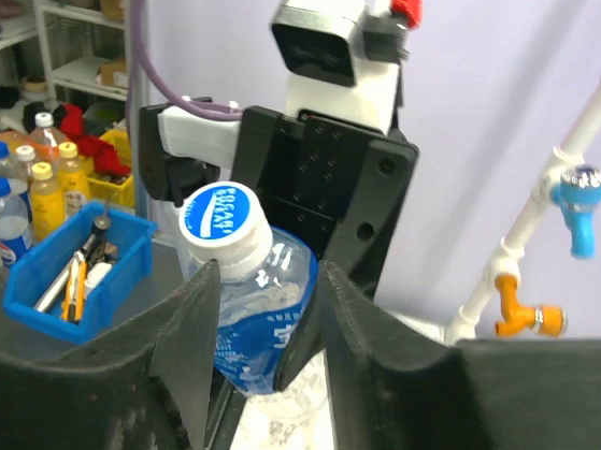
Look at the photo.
> Give me the depth of the surface at (227,410). In m, please. Leave out the unit.
0.677
> How far from the camera would you say the surface at (308,211) is? In m, please. Leave out the unit.
0.236
> Which is nearer to us in this shot, the surface at (487,153) or the surface at (306,266)?
surface at (306,266)
> From where the camera is, is the surface at (487,229) the more distant one compared to the surface at (63,437)?
Yep.
> Range to the surface at (43,110)? In m, please. Leave out the unit.
2.157
> What's the spatial distance between the surface at (306,266) and the surface at (227,410)? In m, please. Leave out the unit.
0.579
> How far is the surface at (43,110) from the surface at (487,153)? In m, please. Leave out the unit.
2.272
